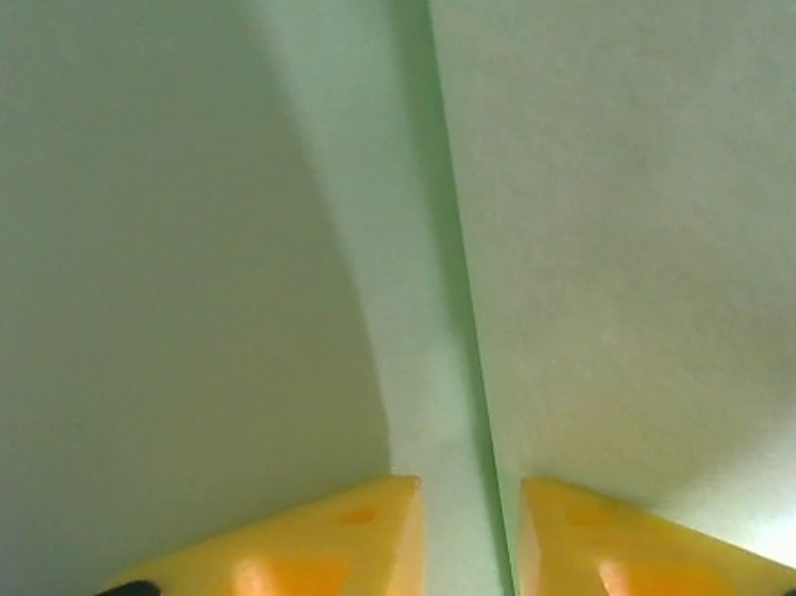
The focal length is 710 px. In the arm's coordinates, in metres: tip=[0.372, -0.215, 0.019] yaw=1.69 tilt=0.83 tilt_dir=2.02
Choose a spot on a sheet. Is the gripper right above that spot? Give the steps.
Sheet: at (633, 207)
Going straight down, the gripper lands at: (433, 492)
Offset right in the image ~ 0.031 m
Offset up in the image ~ 0.039 m
Image right, in the arm's axes = (cos(yaw), sin(yaw)) = (cos(1.69), sin(1.69)) = (-0.119, 0.993)
Image up, in the arm's axes = (-sin(yaw), cos(yaw)) = (-0.993, -0.119)
Move = offset right * image right + offset up * image up = 0.031 * (-0.119, 0.993) + 0.039 * (-0.993, -0.119) = (-0.042, 0.026) m
Goal = tip + move = (0.372, -0.215) + (-0.042, 0.026) = (0.330, -0.189) m
Distance to move = sqrt((-0.042)**2 + 0.026**2) = 0.049 m
Lined up (within 0.02 m)? 0.049 >= 0.02, so no
